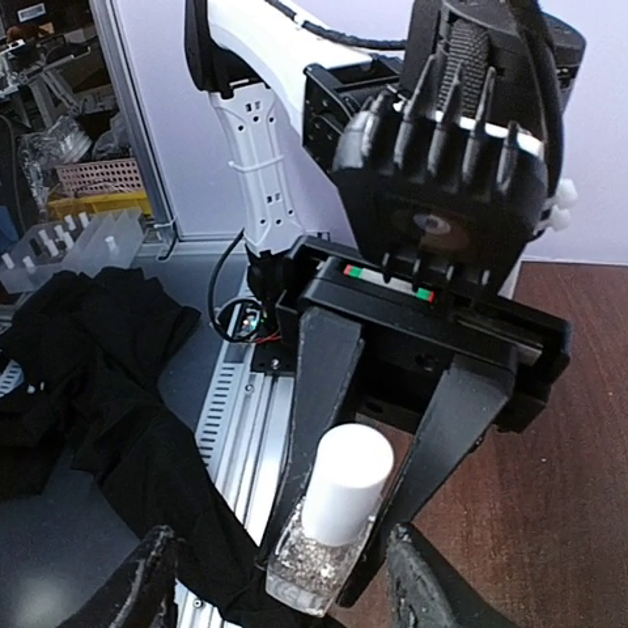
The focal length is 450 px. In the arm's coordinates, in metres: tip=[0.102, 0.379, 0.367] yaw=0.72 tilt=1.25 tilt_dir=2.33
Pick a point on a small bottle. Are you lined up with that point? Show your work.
Small bottle: at (329, 529)
Where the gripper would land if lowered vertically: (288, 563)
Offset right in the image ≈ 0.011 m
Offset up in the image ≈ 0.005 m
Image right, in the arm's axes = (cos(yaw), sin(yaw)) = (cos(0.72), sin(0.72)) = (0.752, 0.659)
Image up, in the arm's axes = (-sin(yaw), cos(yaw)) = (-0.659, 0.752)
Move = offset right · image right + offset up · image up = 0.011 · (0.752, 0.659) + 0.005 · (-0.659, 0.752) = (0.005, 0.011) m
Target = tip + move = (0.102, 0.379) + (0.005, 0.011) = (0.107, 0.390) m
Distance to move = √(0.005² + 0.011²) = 0.012 m
Lined up (within 0.02 m)? 0.012 < 0.02, so yes
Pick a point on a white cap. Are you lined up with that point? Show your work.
White cap: at (355, 457)
Where the gripper would land if lowered vertically: (288, 563)
Offset right in the image ≈ 0.018 m
Offset up in the image ≈ 0.012 m
Image right, in the arm's axes = (cos(yaw), sin(yaw)) = (cos(0.72), sin(0.72)) = (0.752, 0.659)
Image up, in the arm's axes = (-sin(yaw), cos(yaw)) = (-0.659, 0.752)
Move = offset right · image right + offset up · image up = 0.018 · (0.752, 0.659) + 0.012 · (-0.659, 0.752) = (0.006, 0.021) m
Target = tip + move = (0.102, 0.379) + (0.006, 0.021) = (0.108, 0.400) m
Distance to move = √(0.006² + 0.021²) = 0.022 m
Lined up (within 0.02 m)? 0.022 ≥ 0.02, so no
